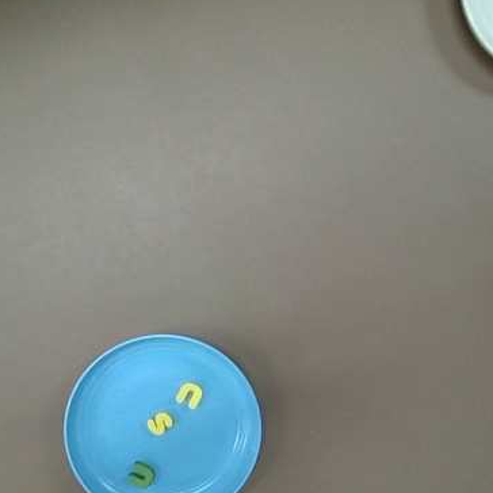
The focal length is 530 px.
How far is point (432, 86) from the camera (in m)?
0.523
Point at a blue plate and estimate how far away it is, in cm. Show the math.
Location: (201, 459)
Opposite edges: (65, 430), (260, 430)
Apparent size = 260 - 65 = 195 px
True size: about 19.7 cm
Distance = focal length * true size / apparent size = 530 * 19.7 / 195 = 53.5 cm
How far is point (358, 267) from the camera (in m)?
0.541
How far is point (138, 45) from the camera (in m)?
0.509
